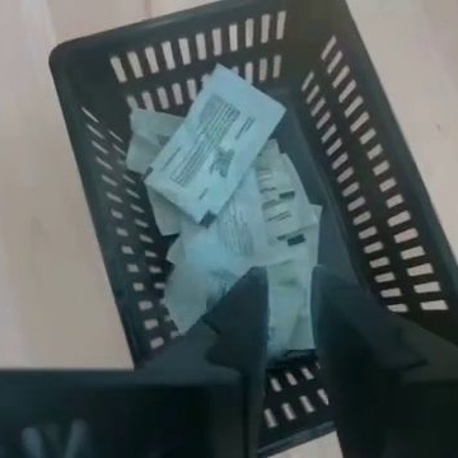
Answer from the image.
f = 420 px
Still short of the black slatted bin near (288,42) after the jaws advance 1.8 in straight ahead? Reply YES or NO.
YES
